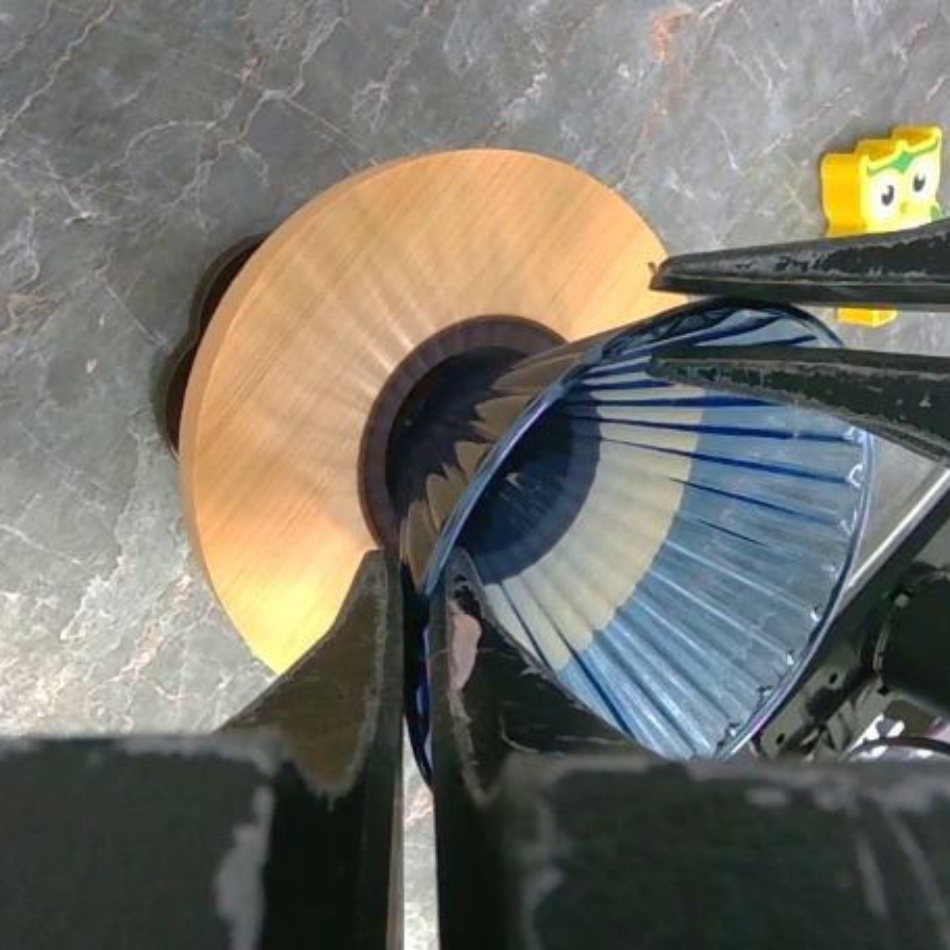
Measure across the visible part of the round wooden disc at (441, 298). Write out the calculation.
Real span ≈ 10.1 cm
Edge pixels: (191, 532), (578, 172)
Span in pixels = √((578 − 191)² + (532 − 172)²) = 529 px
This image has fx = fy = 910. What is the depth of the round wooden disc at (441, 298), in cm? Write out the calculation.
Distance from the camera = focal length × real span ÷ span in pixels = 910 × 10.1 ÷ 529 = 17.4 cm
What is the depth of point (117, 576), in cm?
25.3
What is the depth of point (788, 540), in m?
0.178
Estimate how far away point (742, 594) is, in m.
0.183
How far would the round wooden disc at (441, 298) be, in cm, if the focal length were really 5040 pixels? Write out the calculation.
Distance from the camera = focal length × real span ÷ span in pixels = 5040 × 10.1 ÷ 529 = 96.2 cm
